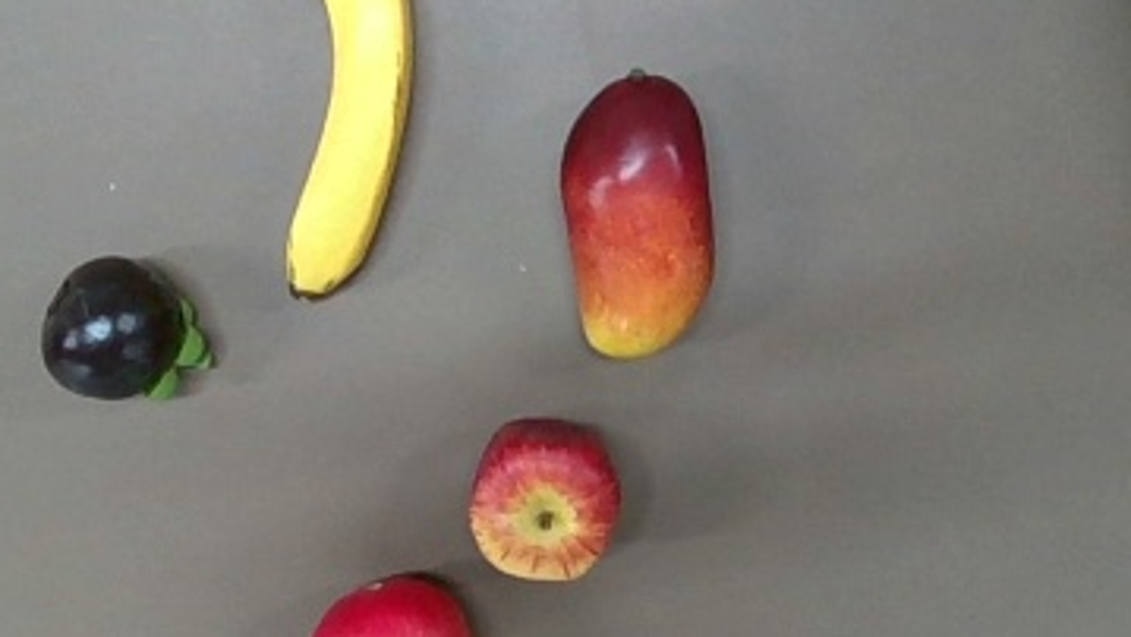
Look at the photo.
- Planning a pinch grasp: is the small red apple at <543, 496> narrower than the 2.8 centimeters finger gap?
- no
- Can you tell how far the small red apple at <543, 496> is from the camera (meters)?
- 0.516 meters
